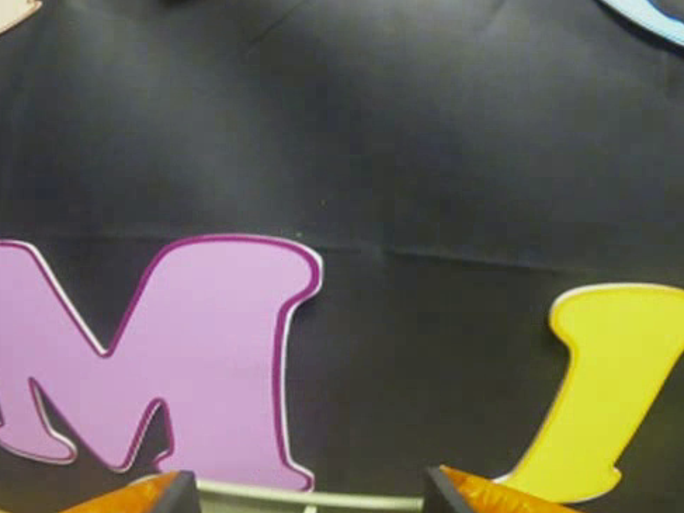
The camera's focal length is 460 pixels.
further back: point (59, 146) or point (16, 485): point (16, 485)
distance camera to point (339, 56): 30 cm
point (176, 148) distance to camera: 31 cm
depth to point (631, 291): 31 cm
